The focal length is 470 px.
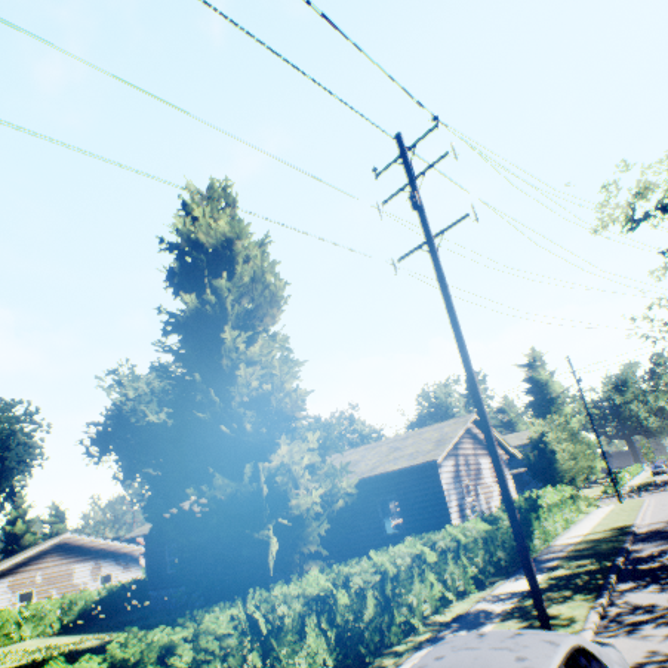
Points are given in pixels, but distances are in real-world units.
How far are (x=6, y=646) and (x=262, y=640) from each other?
85.7 feet

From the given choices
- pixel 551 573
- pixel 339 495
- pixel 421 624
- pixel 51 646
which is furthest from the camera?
pixel 51 646

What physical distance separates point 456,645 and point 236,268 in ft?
65.2

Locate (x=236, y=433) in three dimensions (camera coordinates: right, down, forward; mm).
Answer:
(-4006, 4095, 18715)

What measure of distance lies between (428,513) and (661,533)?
30.7 feet

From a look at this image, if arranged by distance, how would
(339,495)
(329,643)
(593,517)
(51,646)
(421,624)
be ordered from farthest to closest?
(593,517) > (51,646) > (339,495) > (421,624) > (329,643)

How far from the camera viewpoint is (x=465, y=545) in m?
15.1

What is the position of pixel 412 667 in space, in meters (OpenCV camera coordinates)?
(0.74, 3.18, 4.20)

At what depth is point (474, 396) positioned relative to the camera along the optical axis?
400 inches

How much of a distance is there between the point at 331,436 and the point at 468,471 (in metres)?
7.16

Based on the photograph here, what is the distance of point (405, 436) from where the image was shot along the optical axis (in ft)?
80.4

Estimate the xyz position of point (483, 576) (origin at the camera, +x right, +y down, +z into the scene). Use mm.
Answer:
(5061, 8307, 15470)

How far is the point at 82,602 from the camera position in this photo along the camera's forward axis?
2692 centimetres

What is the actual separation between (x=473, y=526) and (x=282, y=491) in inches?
292

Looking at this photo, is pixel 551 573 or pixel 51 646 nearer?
pixel 551 573

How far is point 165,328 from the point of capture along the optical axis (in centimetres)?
2038

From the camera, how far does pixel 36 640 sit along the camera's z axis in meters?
23.4

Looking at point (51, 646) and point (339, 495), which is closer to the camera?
point (339, 495)

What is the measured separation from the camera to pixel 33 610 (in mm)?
24776

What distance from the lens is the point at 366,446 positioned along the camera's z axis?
85.0 ft

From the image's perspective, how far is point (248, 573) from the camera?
54.1 feet

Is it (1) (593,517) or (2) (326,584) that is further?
(1) (593,517)

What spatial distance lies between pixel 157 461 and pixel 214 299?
1066 inches
